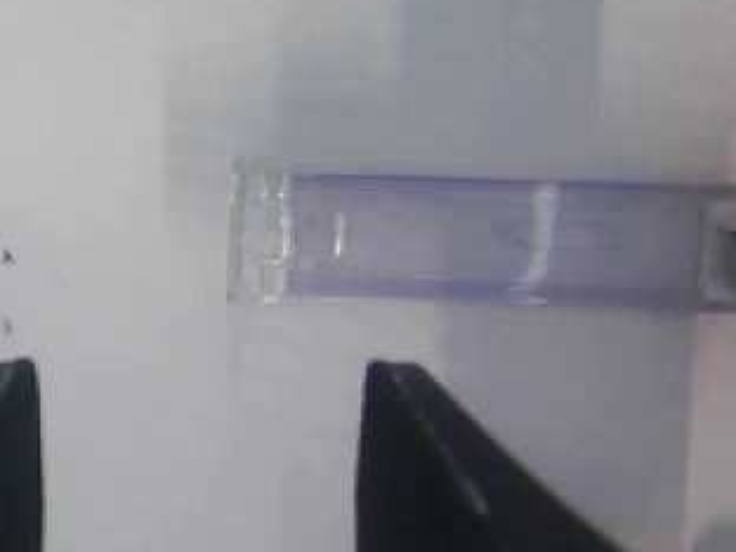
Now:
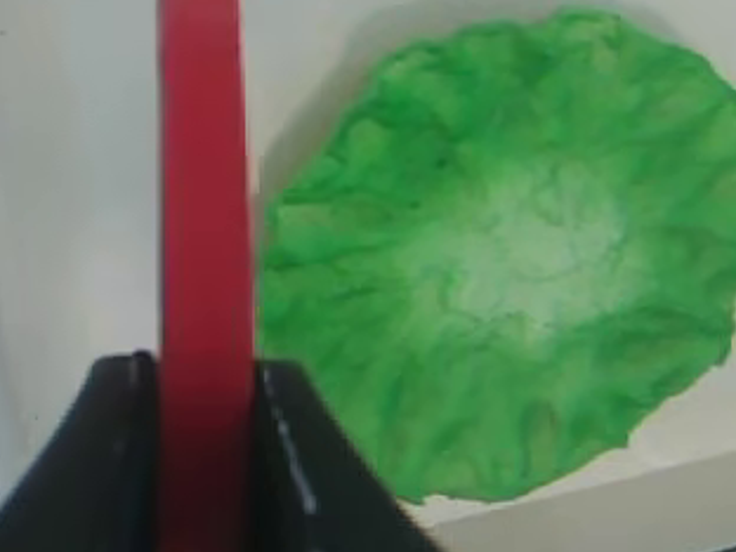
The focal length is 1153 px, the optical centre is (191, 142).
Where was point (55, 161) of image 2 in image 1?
out of view
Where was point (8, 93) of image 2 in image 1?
out of view
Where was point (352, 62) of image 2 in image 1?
out of view
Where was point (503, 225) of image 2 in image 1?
out of view
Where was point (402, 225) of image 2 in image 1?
out of view
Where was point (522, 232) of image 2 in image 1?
out of view
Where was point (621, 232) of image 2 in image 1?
out of view
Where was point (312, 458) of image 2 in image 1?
on the gripper
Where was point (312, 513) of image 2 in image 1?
on the gripper
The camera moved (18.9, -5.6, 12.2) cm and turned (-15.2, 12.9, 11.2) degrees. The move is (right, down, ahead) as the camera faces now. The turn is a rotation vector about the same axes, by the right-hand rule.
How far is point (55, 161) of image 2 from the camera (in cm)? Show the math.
Same point in image 1: out of view, so can't triangulate
Depth by eye ~ 24.2 cm
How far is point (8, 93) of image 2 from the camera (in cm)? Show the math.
Same point in image 1: out of view, so can't triangulate
Depth by eye ~ 23.4 cm
